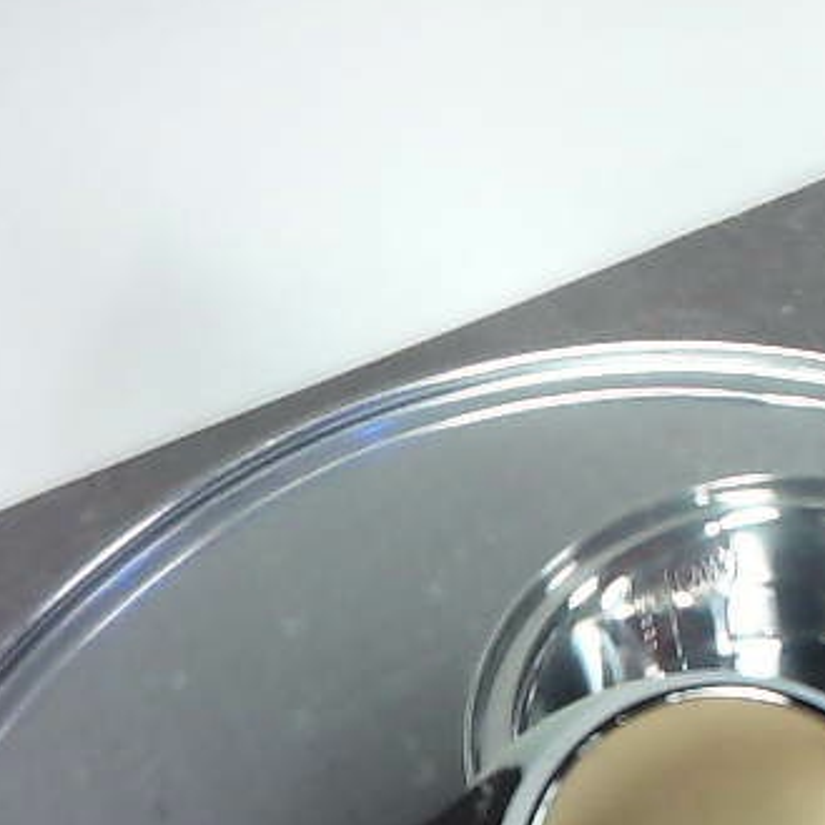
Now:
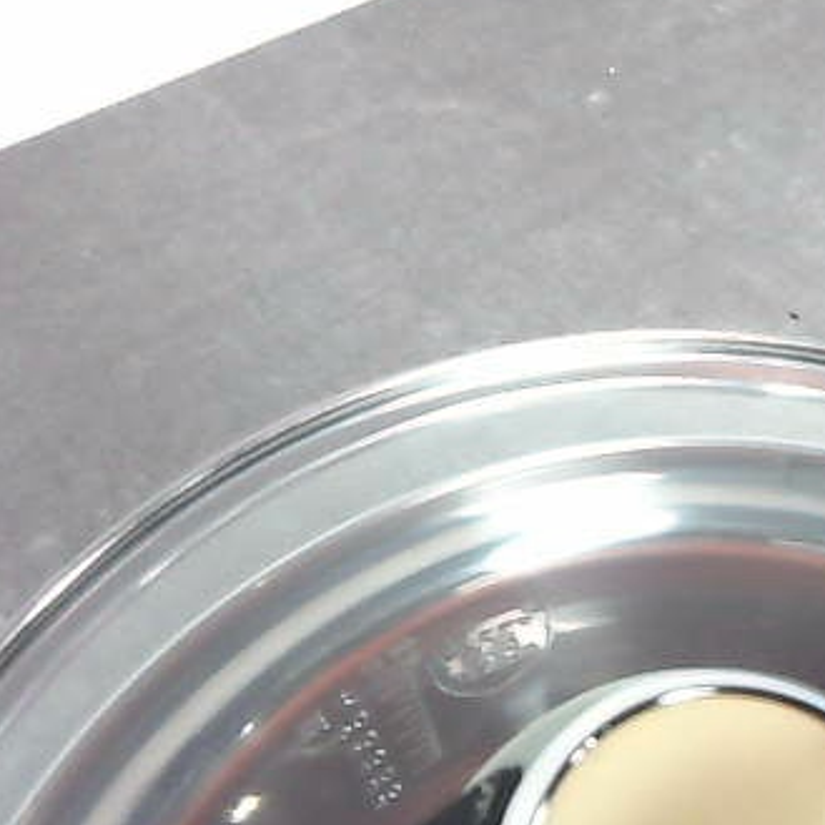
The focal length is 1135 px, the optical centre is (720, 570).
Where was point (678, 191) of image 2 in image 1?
out of view
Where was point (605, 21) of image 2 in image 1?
[796, 260]
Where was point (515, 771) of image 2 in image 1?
moved
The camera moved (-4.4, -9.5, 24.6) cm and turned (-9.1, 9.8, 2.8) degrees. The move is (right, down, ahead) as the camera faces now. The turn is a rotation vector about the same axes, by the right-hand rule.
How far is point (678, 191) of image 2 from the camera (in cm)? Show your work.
Same point in image 1: out of view, so can't triangulate
Depth by eye ≈ 49.8 cm
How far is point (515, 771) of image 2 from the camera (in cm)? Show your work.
Same point in image 1: it moved, so can't triangulate
Depth by eye ≈ 12.8 cm
